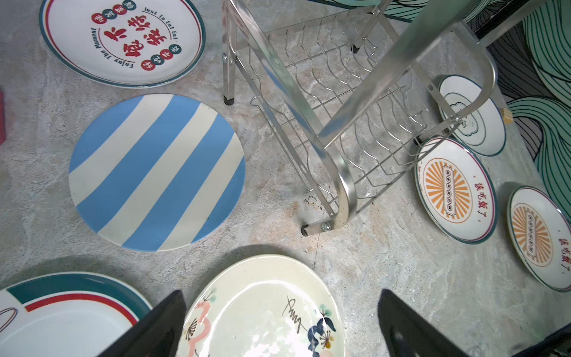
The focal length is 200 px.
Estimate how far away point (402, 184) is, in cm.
37.7
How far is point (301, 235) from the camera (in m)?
0.298
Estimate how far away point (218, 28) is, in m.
0.356
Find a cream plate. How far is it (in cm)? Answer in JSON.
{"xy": [264, 310], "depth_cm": 25.4}
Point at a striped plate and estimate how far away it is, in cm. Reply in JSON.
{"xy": [157, 165], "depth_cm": 26.5}
